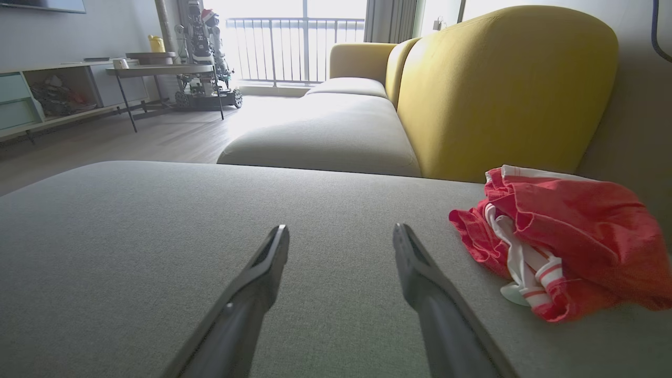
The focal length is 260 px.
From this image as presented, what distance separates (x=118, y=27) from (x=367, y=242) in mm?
3276

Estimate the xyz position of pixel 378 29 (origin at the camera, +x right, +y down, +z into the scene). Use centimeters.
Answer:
(49.7, -181.2, 292.5)

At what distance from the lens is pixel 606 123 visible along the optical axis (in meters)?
0.464

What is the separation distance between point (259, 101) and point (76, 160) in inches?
71.41

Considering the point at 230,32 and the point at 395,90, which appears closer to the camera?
the point at 395,90

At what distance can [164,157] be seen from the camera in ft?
4.983

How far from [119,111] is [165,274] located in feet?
9.824

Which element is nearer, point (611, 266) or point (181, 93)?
point (611, 266)

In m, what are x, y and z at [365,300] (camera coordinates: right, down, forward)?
(0.028, 0.103, 0.238)

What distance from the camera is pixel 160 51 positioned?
2435mm

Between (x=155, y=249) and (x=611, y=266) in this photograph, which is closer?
(x=611, y=266)

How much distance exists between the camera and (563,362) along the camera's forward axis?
0.637 feet

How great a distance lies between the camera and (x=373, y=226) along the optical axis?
33.0cm

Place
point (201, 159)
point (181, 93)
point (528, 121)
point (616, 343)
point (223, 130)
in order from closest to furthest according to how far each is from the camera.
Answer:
point (616, 343), point (528, 121), point (201, 159), point (223, 130), point (181, 93)

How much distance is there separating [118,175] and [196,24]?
251.4 centimetres

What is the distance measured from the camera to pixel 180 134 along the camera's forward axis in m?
1.901

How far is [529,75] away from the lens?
1.511ft

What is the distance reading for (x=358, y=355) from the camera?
19.8 cm

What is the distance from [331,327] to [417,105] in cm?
78.7

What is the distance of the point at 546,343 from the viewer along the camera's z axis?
0.208 m

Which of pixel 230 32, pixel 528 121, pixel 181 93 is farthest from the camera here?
pixel 230 32

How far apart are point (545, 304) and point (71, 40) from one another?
10.501ft

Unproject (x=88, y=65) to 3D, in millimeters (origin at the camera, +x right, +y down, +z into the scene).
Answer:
(-1803, -899, 1813)
